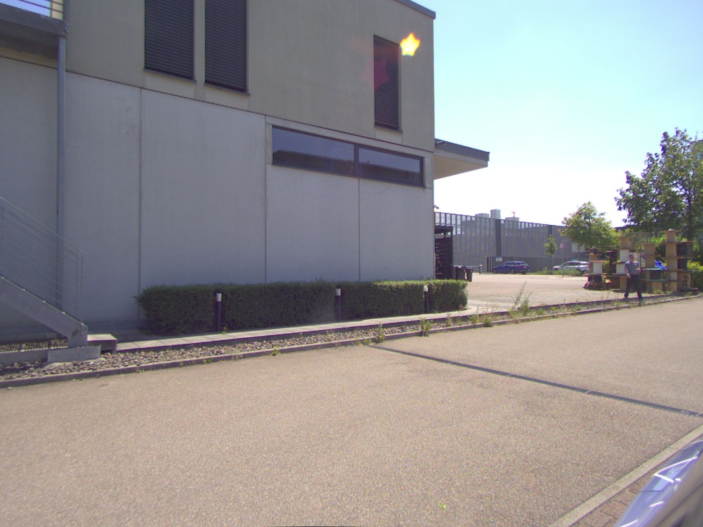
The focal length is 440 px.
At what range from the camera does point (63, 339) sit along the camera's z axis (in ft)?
20.8

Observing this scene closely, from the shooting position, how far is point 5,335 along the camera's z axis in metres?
6.96

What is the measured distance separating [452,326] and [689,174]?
97.1 ft

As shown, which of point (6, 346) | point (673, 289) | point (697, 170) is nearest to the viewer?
point (6, 346)

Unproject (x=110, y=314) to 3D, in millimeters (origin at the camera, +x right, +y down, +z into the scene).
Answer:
(-4758, 968, 8268)

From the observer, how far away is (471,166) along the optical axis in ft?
53.7

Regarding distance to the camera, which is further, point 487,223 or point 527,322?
point 487,223

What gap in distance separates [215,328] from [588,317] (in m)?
9.89

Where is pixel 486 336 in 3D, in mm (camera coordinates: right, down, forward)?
(2752, 1435, 9194)

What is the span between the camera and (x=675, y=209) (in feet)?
103

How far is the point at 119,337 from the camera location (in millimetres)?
7397

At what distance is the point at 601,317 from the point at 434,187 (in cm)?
581

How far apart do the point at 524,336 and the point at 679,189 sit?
1270 inches

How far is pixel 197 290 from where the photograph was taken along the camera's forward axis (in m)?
8.12

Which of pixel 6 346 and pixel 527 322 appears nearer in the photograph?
pixel 6 346

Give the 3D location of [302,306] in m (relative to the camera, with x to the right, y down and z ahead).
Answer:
(-1.09, 0.91, 9.60)

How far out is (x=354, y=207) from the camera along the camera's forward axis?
12015 millimetres

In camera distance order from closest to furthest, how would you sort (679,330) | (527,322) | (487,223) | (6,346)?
(6,346)
(679,330)
(527,322)
(487,223)

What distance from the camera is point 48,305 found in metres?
6.61

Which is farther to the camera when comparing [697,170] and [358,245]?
[697,170]

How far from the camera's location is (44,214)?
7604mm

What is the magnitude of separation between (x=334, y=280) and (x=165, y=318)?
3981 mm

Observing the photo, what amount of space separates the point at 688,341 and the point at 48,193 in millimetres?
12018
